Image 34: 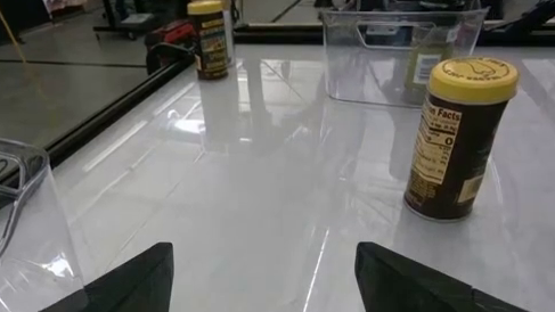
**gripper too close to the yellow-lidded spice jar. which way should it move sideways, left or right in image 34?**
left

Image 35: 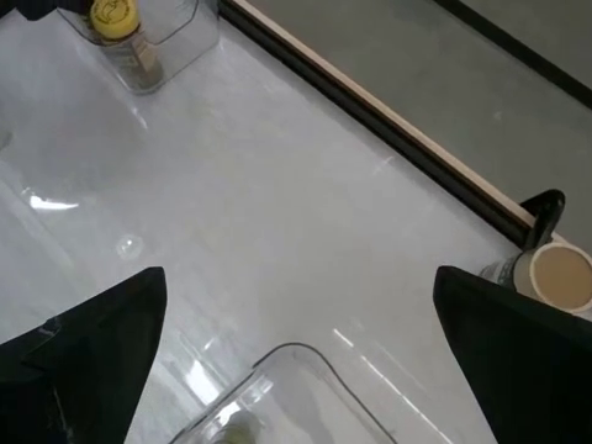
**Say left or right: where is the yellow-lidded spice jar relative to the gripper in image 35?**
left

